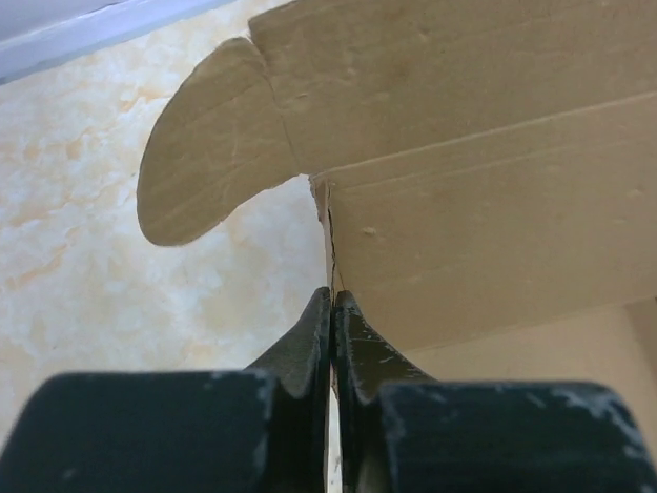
Seen from the camera, the spot at pixel 67,150 lies at a depth of 0.377 m.
Seen from the camera, the spot at pixel 91,32 lies at a depth of 0.400 m.
Seen from the camera, the spot at pixel 436,433 lies at a depth of 0.031 m.
